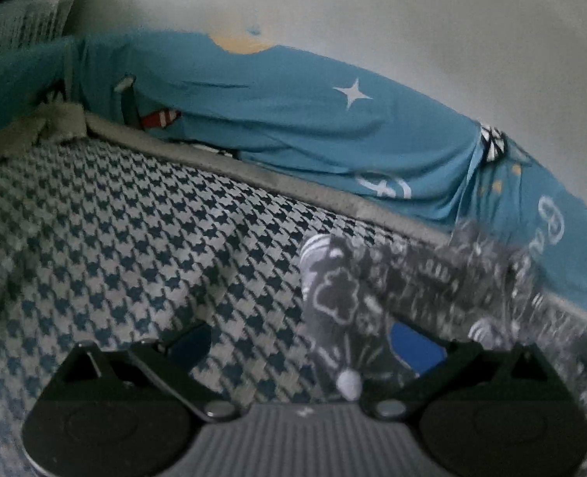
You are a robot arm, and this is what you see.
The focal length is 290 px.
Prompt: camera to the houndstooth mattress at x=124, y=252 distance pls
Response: That's 219 millimetres.

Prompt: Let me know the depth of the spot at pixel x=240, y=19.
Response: 368 millimetres from the camera.

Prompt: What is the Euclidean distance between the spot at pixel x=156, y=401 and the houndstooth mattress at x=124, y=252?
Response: Just about 200 millimetres.

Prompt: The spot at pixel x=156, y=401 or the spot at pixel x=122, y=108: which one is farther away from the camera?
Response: That's the spot at pixel x=122, y=108.

